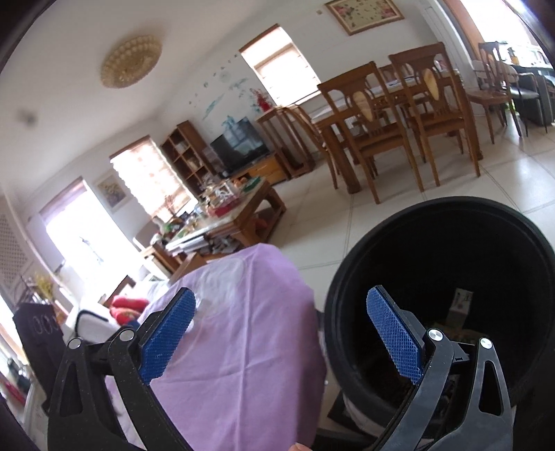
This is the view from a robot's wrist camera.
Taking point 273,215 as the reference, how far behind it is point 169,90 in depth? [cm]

83

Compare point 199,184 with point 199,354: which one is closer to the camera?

point 199,354

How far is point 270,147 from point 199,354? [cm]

350

